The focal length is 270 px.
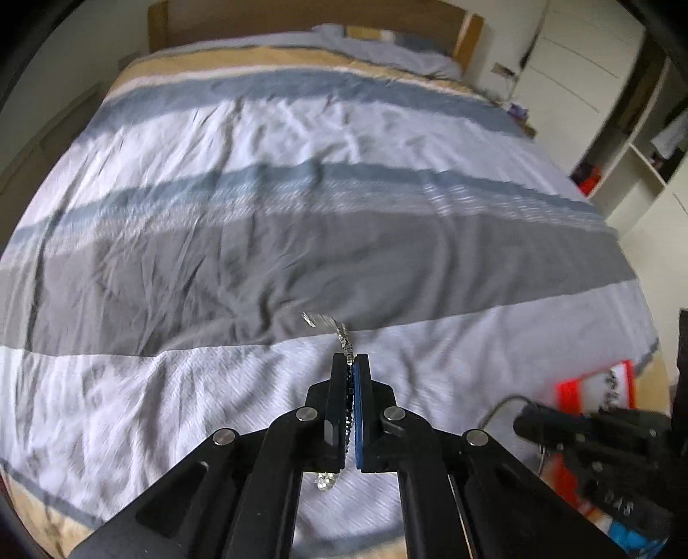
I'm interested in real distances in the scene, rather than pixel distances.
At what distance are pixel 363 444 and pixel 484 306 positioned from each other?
0.856 ft

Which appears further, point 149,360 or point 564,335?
point 564,335

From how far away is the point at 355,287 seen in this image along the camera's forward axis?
26.4 cm

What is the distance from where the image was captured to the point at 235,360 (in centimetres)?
20.9

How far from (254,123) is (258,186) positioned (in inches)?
8.53

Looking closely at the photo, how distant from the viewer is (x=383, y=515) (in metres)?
0.162

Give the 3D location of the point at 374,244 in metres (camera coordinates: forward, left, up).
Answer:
(0.297, -0.028, 0.056)

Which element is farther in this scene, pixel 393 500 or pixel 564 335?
pixel 564 335

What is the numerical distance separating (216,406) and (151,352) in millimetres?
86

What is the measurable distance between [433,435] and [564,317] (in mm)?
364

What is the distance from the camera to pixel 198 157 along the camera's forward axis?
0.338 meters

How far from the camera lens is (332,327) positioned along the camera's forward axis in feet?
0.782

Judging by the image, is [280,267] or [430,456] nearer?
[430,456]

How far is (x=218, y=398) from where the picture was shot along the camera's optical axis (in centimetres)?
18.9

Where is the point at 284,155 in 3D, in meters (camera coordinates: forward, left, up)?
(0.361, 0.100, 0.212)

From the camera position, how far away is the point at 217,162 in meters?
0.334

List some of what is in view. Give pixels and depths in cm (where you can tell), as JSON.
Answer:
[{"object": "box", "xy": [602, 382]}, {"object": "bangle", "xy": [501, 404]}, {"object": "silver chain necklace", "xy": [341, 333]}, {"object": "wooden headboard", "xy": [300, 21]}, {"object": "striped bedspread", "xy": [300, 240], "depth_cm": 28.1}]

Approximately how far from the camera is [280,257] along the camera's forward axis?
267 mm
